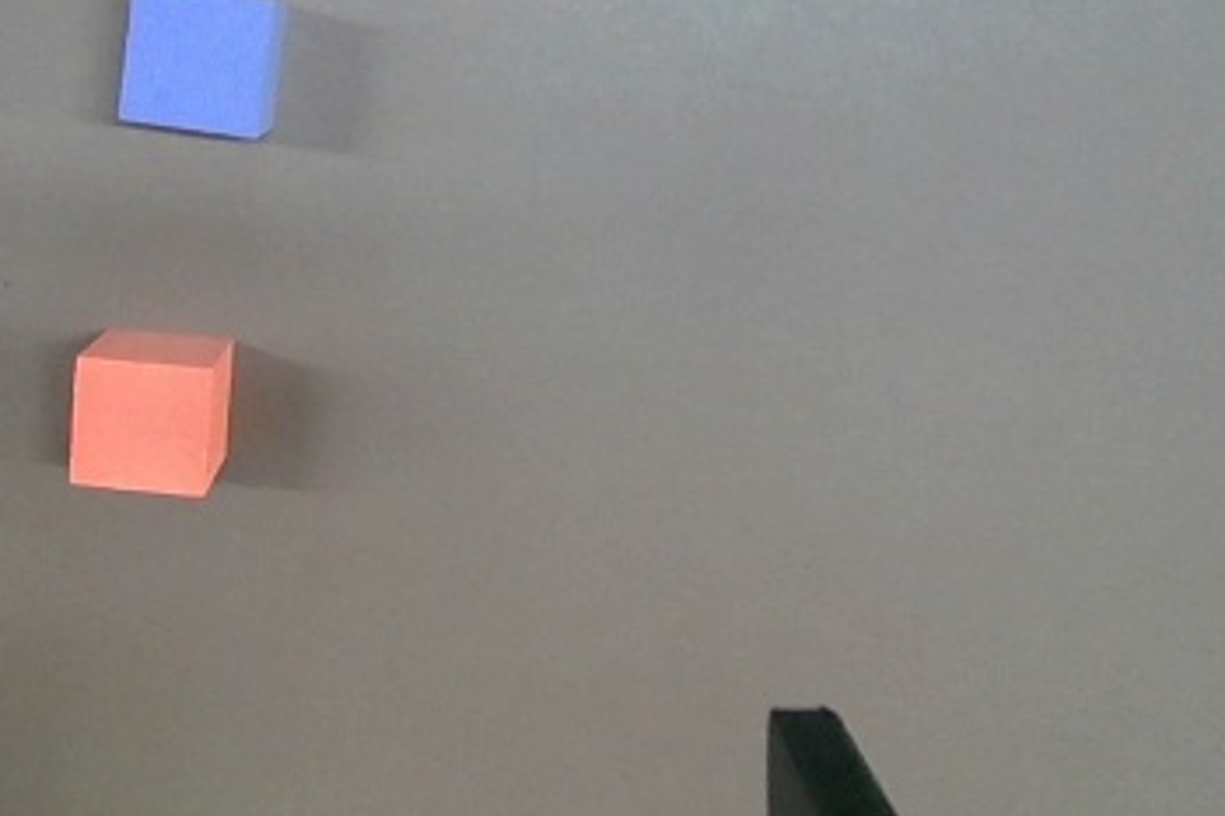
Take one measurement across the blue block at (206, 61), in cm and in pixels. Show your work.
Actual span ≈ 6.4 cm
Opposite edges: (127, 50), (276, 71)
Span in the image = √((276 - 127)² + (71 - 50)²) = 150 px
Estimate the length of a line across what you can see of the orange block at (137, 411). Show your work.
Actual span ≈ 6.7 cm
Opposite edges: (75, 406), (225, 418)
Span in the image = √((225 - 75)² + (418 - 406)²) = 150 px
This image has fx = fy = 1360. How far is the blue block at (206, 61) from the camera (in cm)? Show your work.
Distance from the camera = focal length × actual span / span in the image = 1360 × 6.4 / 150 = 58.0 cm
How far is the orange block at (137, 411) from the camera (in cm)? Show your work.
Distance from the camera = focal length × actual span / span in the image = 1360 × 6.7 / 150 = 60.7 cm
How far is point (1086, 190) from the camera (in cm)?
65.1
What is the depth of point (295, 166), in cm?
65.0
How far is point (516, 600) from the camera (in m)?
0.69
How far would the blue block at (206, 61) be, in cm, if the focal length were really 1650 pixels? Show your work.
Distance from the camera = focal length × actual span / span in the image = 1650 × 6.4 / 150 = 70.4 cm
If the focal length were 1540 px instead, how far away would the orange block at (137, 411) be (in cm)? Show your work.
Distance from the camera = focal length × actual span / span in the image = 1540 × 6.7 / 150 = 68.8 cm
